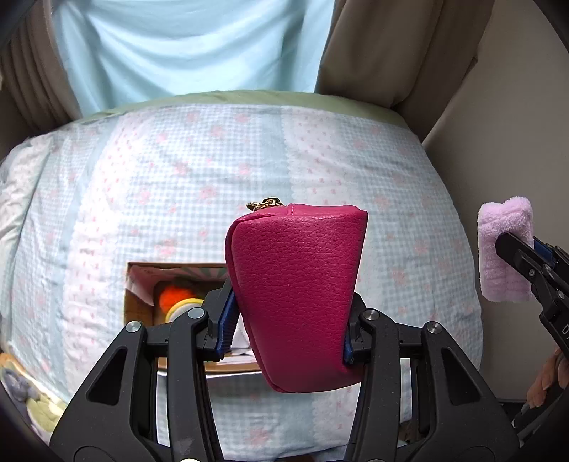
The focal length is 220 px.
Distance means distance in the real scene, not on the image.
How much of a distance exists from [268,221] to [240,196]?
42.9cm

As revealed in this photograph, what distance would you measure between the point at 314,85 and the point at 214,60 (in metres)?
0.458

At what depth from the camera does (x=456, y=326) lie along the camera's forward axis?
394 mm

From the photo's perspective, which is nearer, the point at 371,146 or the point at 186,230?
the point at 186,230

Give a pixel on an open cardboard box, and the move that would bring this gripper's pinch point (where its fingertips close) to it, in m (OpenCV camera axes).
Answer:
[142, 281], offset (-0.261, 0.083, 0.199)

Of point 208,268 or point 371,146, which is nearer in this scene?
point 208,268

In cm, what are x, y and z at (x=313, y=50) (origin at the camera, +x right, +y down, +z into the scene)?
(12.3, -71.1, 73.1)

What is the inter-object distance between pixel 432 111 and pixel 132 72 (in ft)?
4.521

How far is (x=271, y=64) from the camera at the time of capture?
80.1 cm

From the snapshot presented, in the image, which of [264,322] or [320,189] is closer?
[264,322]

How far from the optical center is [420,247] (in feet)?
1.618

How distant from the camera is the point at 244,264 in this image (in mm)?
88

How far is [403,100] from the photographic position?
2.413 feet

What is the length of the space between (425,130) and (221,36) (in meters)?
0.985

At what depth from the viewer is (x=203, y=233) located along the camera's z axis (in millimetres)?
448

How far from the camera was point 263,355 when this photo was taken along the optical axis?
0.086 m

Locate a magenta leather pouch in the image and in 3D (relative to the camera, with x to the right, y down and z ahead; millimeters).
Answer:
[297,295], at (5, 29, 79)

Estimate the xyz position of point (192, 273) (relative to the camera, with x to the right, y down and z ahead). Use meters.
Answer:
(-0.161, 0.097, 0.350)

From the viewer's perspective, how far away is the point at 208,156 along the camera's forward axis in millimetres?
541

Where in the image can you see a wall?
(516, 142)
